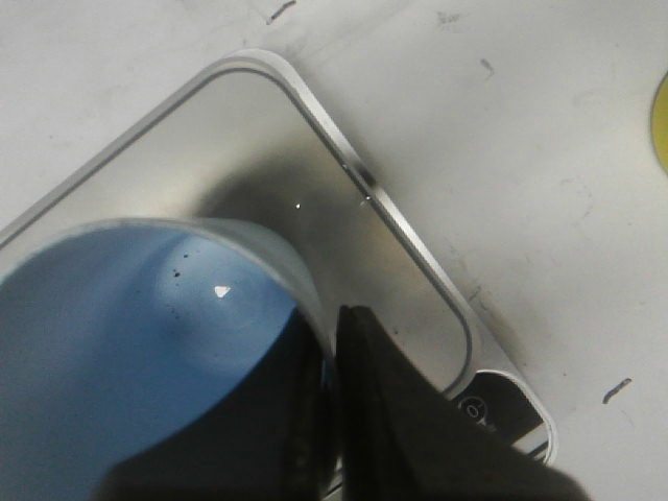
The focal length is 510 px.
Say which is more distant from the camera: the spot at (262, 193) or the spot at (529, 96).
The spot at (529, 96).
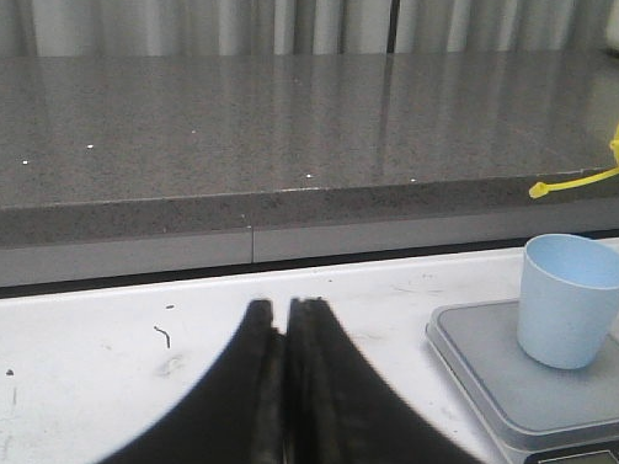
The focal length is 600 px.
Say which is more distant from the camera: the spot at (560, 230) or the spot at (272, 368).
The spot at (560, 230).
